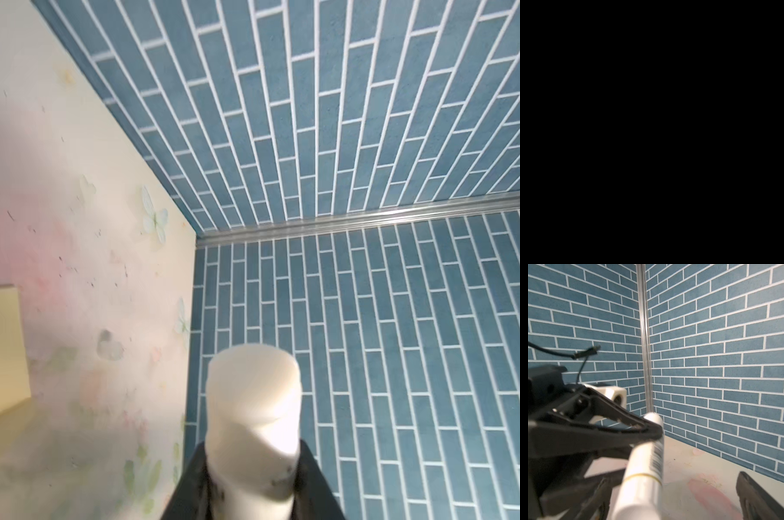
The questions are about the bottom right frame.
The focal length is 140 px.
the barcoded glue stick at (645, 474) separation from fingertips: 2 centimeters
